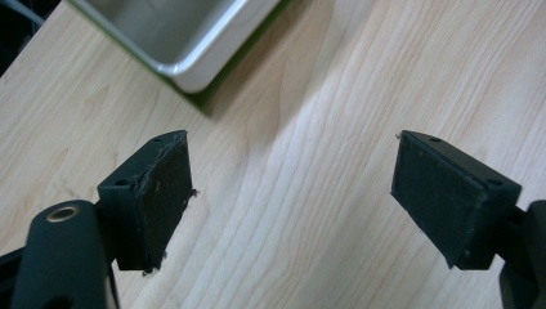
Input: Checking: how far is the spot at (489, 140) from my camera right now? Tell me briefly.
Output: The camera is 14.7 centimetres from the spot at (489, 140).
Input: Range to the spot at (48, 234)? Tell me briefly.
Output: It's about 6.0 centimetres away.
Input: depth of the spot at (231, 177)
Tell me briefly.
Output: Roughly 18.8 centimetres from the viewpoint.
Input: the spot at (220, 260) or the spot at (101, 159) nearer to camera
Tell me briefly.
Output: The spot at (220, 260), by the look of it.
